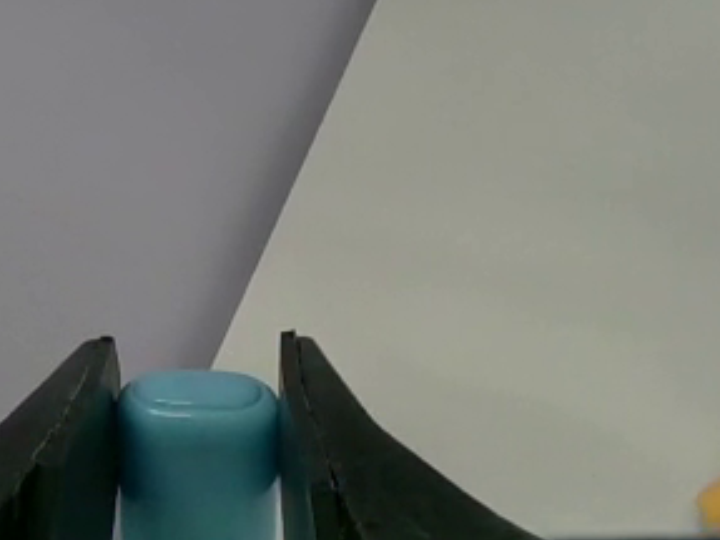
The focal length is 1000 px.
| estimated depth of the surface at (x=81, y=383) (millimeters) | 120 |
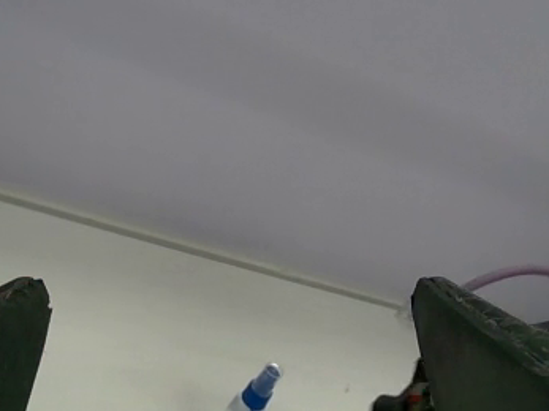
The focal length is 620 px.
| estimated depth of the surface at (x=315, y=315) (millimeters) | 840 |
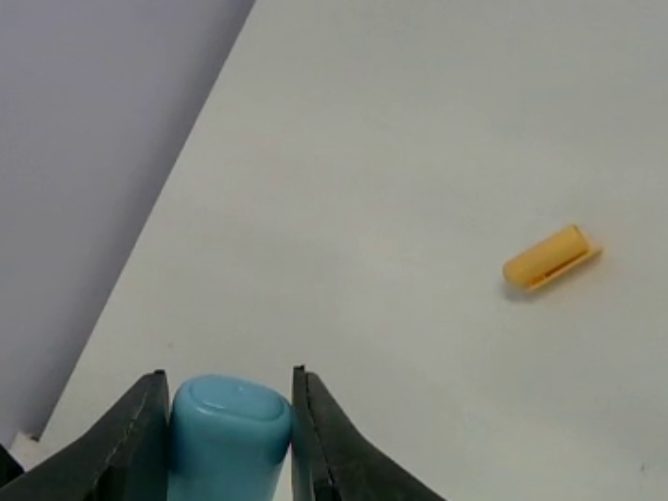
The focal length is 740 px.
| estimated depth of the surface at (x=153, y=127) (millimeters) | 612 |
